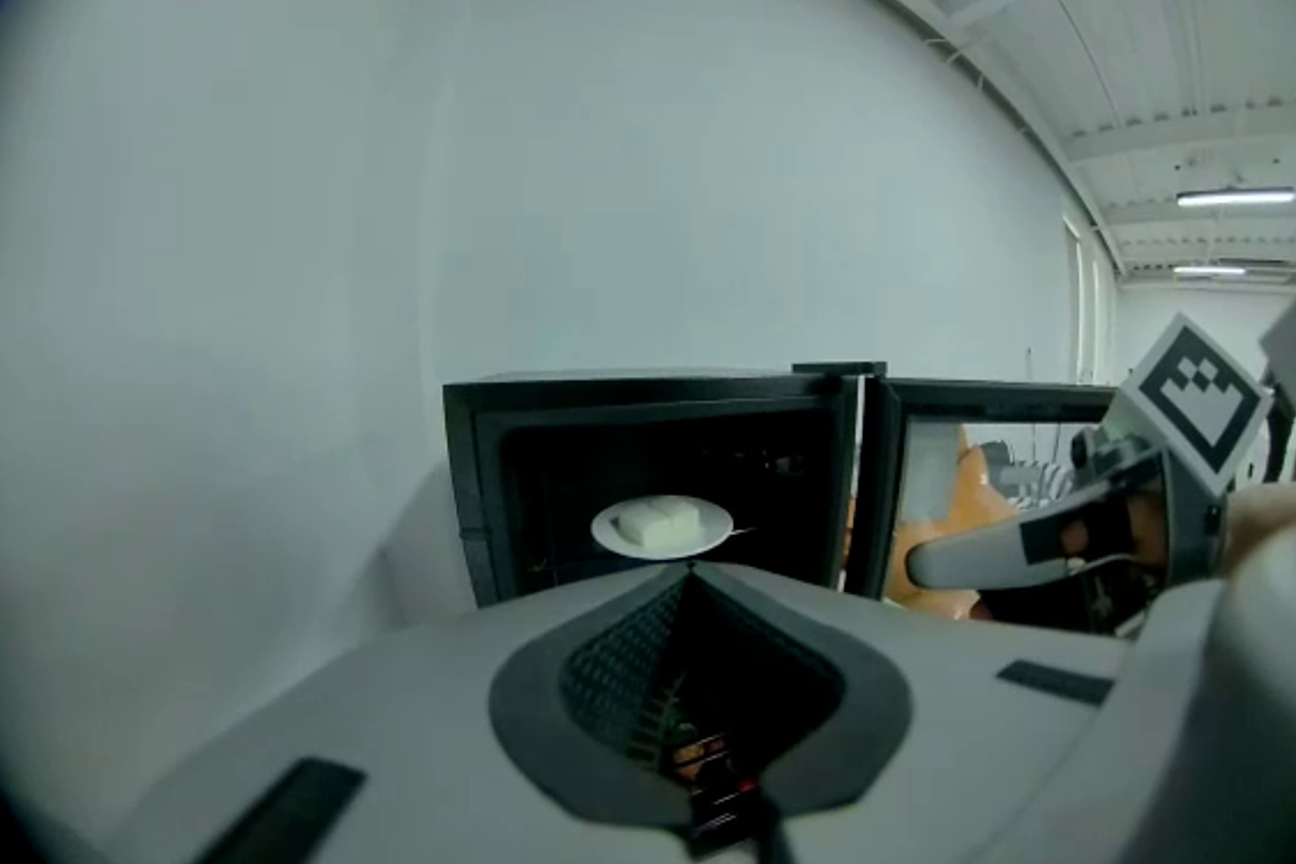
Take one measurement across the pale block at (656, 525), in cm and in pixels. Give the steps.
Actual span ≈ 8.7 cm
Opposite edges: (616, 525), (699, 525)
Span in pixels = 699 − 616 = 83 px
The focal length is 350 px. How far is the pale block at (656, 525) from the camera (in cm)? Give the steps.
Depth = focal length × actual span / span in pixels = 350 × 8.7 / 83 = 36.7 cm
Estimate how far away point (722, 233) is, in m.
0.770
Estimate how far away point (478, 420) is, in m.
0.220
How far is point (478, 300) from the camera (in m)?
0.593
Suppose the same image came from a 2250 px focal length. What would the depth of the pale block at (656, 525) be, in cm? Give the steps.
Depth = focal length × actual span / span in pixels = 2250 × 8.7 / 83 = 235.8 cm
